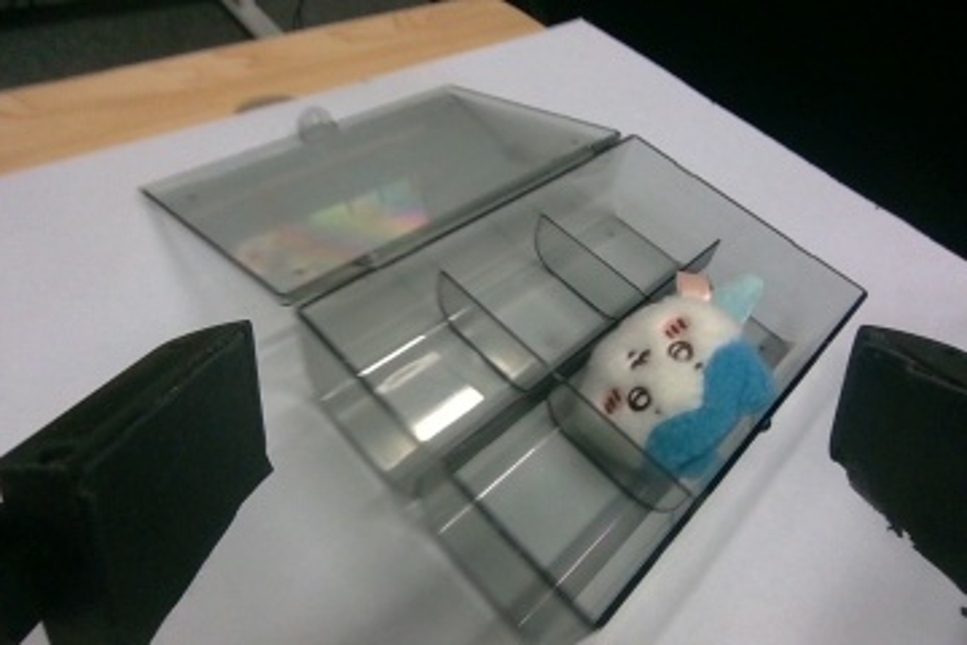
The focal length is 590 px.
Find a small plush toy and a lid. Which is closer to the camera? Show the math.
Small plush toy: pixel (675, 380), depth: about 19.1 cm
Lid: pixel (318, 205), depth: about 27.0 cm
Depths: 19.1 < 27.0
Closer to the camera: small plush toy
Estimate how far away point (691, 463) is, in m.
0.190
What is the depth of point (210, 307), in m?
0.227
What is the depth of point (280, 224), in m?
0.258
